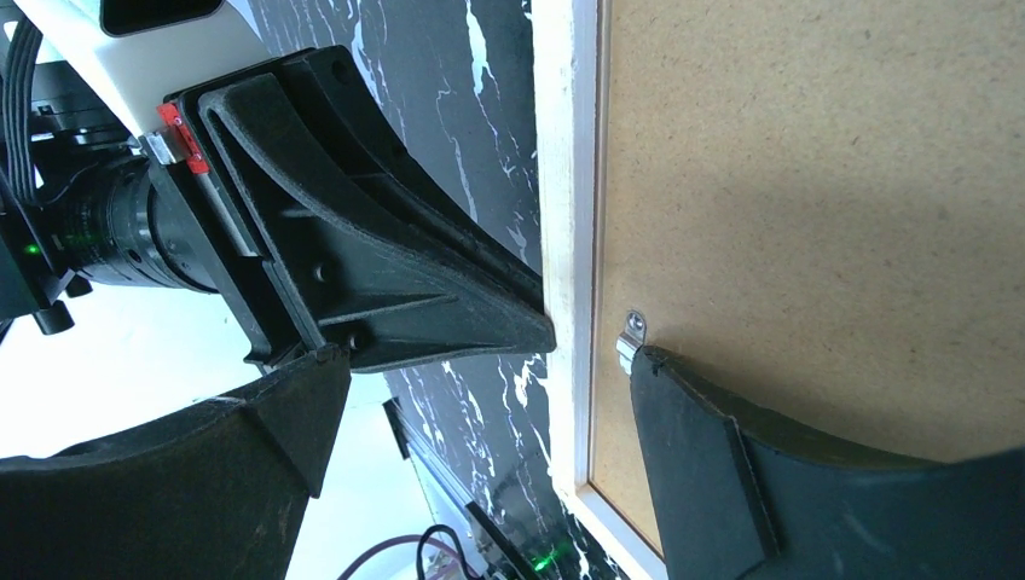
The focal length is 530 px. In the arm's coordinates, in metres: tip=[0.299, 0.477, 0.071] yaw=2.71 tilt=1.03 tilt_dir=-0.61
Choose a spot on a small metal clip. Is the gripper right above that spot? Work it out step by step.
Small metal clip: at (635, 331)
Going straight down, the gripper lands at: (589, 309)
Offset right in the image: about 0.018 m
Offset up in the image: about 0.005 m, after correcting for the viewing angle (in raw pixels, the point is below the landing spot)
Image right, in the arm's axes = (cos(yaw), sin(yaw)) = (cos(2.71), sin(2.71)) = (-0.908, 0.418)
Image up, in the arm's axes = (-sin(yaw), cos(yaw)) = (-0.418, -0.908)
Move = offset right * image right + offset up * image up = 0.018 * (-0.908, 0.418) + 0.005 * (-0.418, -0.908) = (-0.018, 0.003) m
New position = tip + move = (0.299, 0.477) + (-0.018, 0.003) = (0.281, 0.480) m
Length of the move = sqrt((-0.018)^2 + 0.003^2) = 0.018 m
Lined up (within 0.02 m)? 0.018 < 0.02, so yes
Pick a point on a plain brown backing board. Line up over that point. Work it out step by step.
Plain brown backing board: at (812, 230)
Going straight down, the gripper lands at: (589, 309)
Offset right in the image: about 0.051 m
Offset up in the image: about 0.057 m
Image right, in the arm's axes = (cos(yaw), sin(yaw)) = (cos(2.71), sin(2.71)) = (-0.908, 0.418)
Image up, in the arm's axes = (-sin(yaw), cos(yaw)) = (-0.418, -0.908)
Move = offset right * image right + offset up * image up = 0.051 * (-0.908, 0.418) + 0.057 * (-0.418, -0.908) = (-0.070, -0.030) m
New position = tip + move = (0.299, 0.477) + (-0.070, -0.030) = (0.229, 0.447) m
Length of the move = sqrt((-0.070)^2 + (-0.030)^2) = 0.076 m
Lined up already (within 0.02 m)? 0.076 >= 0.02, so no
